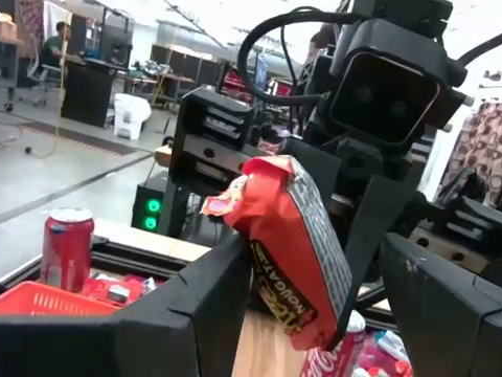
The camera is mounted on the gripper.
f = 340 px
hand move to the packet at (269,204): Left 1.5 cm, then up 2.1 cm, then back 1.1 cm
